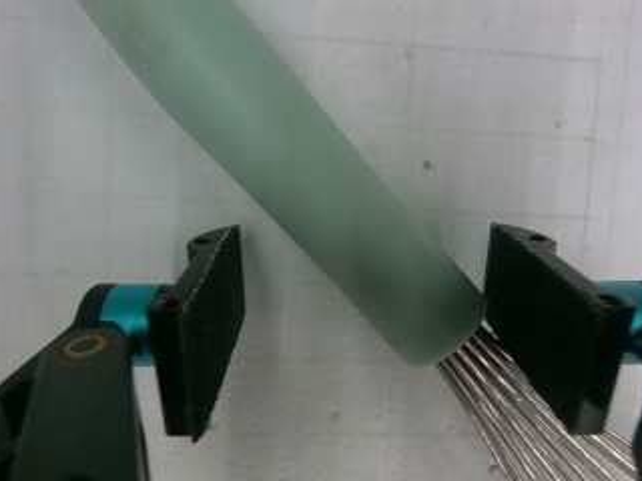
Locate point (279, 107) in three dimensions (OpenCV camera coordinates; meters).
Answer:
(-0.009, -0.028, 0.090)

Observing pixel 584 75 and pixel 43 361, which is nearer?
pixel 43 361

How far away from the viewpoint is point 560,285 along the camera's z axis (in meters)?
0.070

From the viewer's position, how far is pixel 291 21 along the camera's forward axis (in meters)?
0.103

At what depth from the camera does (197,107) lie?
0.298 feet

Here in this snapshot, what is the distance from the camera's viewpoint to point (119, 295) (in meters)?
0.069

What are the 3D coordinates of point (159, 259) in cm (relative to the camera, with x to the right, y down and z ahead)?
(-3.9, 0.5, 10.6)

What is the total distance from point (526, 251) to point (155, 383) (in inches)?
3.19

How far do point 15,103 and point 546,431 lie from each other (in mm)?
146

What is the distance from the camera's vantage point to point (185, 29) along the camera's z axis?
0.287 ft

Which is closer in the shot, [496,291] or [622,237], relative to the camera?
[496,291]

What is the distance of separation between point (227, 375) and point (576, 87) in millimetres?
114

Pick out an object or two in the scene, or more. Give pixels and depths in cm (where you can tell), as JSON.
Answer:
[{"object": "handle", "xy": [295, 159], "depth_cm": 9.0}, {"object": "wires", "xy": [508, 401]}]

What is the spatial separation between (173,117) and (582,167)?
0.102 m

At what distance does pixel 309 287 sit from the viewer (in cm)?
10.9

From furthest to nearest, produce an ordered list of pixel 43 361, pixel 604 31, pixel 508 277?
pixel 604 31 → pixel 508 277 → pixel 43 361

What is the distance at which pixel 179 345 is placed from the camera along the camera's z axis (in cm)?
6.1

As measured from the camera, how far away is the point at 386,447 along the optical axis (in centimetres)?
11.5
